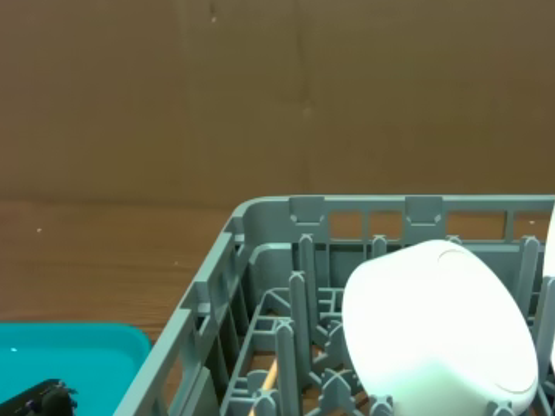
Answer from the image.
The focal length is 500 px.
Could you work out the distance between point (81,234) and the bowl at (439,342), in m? Around 0.522 m, point to point.
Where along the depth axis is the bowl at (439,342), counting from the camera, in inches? Around 8.9 in.
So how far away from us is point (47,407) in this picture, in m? That's 0.087 m.
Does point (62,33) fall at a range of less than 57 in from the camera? Yes.
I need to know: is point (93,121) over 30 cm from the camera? Yes.
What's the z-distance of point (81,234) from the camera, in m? About 0.639 m.
